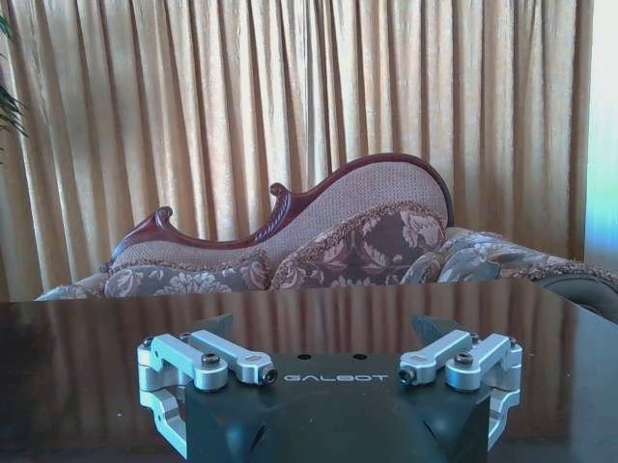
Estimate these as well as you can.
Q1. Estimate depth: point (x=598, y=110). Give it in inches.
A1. It's roughly 69.6 in from the lens.

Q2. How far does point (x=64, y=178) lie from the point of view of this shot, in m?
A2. 2.345 m.

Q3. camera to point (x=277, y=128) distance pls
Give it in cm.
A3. I'd estimate 223.1 cm.

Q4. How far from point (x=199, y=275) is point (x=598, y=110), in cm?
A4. That's roughly 199.3 cm.

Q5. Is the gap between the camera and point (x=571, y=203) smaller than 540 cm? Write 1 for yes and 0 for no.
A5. 1

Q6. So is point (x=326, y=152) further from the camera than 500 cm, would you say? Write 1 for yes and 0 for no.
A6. 0

